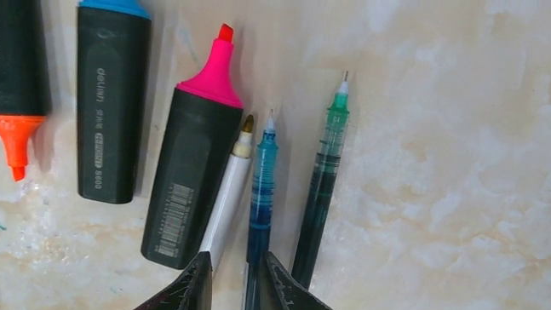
(1) how far from the blue pen near x=262, y=189 are the gripper tips right now
Use cm.
Solution: approx 3.0 cm
(2) How far are the pincers' tips from the pink cap near x=209, y=85 in cm?
Solution: I estimate 6.7 cm.
